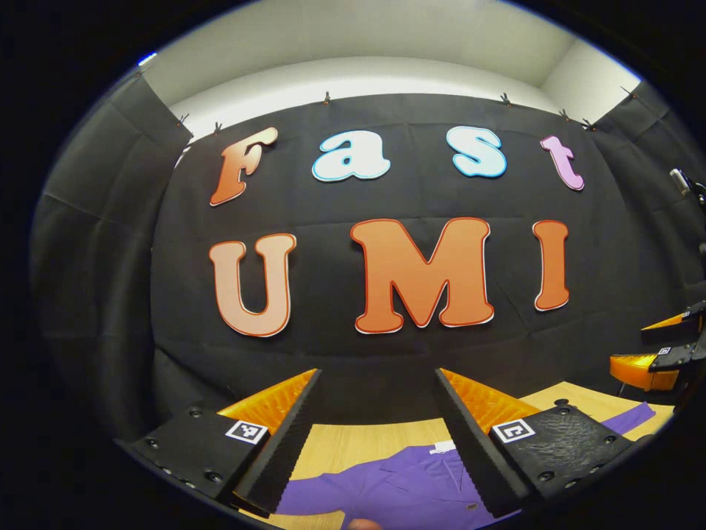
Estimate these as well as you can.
Question: Estimate the real-world distance between point <312, 316> and the wooden table at pixel <357, 442>. Report lengths in cm.
Answer: 46.6 cm

Question: Tell me how far into the scene the wooden table at pixel <357, 442> sits, measured from the camera. Report lengths in cm.
Answer: 51.4 cm from the camera.

Question: From where this photo was taken, how far away is point <312, 316> in cm?
Answer: Looks like 60.4 cm.

Question: How far off is point <295, 188> from whoever took this picture in cm?
Answer: About 67.4 cm from the camera.

Question: From this vantage point, how far off is point <276, 171> in cm?
Answer: Around 69.8 cm.

Question: depth from camera for point <390, 442>
Report lengths in cm.
Answer: 49.2 cm, roughly.

